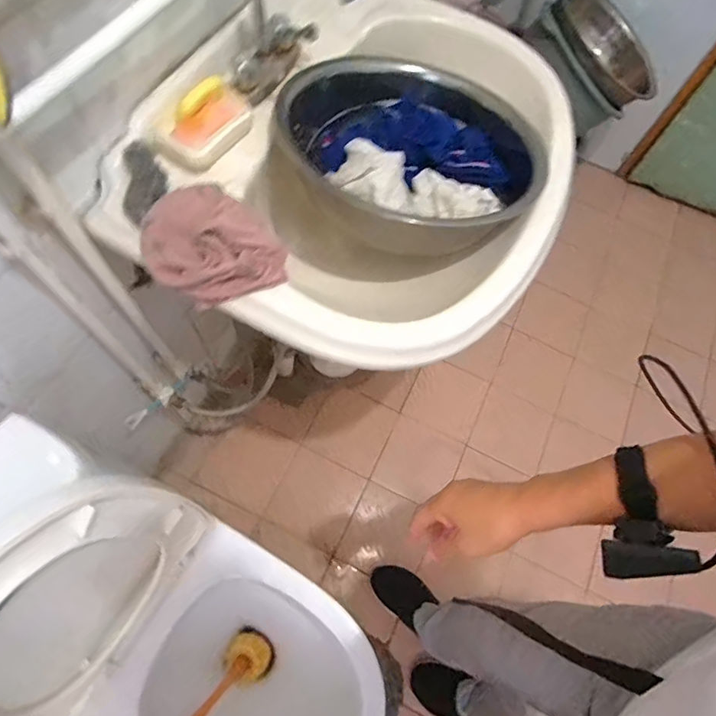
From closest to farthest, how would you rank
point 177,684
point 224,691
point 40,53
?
point 40,53, point 224,691, point 177,684

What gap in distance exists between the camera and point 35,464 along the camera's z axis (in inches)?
25.64

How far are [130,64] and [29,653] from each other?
73.4 centimetres

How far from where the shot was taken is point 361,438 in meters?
1.373

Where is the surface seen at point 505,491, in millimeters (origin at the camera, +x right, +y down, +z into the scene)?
(144, 129, 465)

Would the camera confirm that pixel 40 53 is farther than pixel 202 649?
No

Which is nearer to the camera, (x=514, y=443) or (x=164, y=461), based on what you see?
(x=164, y=461)

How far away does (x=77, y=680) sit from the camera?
0.691 meters

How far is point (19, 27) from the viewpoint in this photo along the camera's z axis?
17.54 inches

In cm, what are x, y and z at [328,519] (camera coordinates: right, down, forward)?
(-7.4, 42.2, 128.6)

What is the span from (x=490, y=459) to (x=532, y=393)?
0.817 ft

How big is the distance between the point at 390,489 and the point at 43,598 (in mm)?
830

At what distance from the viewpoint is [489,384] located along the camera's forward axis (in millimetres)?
1447

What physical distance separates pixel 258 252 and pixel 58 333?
0.425 m

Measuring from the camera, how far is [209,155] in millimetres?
609

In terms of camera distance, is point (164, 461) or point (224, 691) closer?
point (224, 691)

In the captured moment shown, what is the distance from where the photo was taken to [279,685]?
39.84 inches

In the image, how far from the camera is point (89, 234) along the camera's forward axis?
610 mm

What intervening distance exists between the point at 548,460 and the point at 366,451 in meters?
0.518

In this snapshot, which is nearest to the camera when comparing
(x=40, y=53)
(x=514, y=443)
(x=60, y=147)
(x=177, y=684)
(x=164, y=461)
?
(x=40, y=53)

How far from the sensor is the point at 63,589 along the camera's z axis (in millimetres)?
685

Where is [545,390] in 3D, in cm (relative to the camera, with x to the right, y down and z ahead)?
(56.9, 9.7, 143.1)

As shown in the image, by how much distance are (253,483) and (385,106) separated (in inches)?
38.08
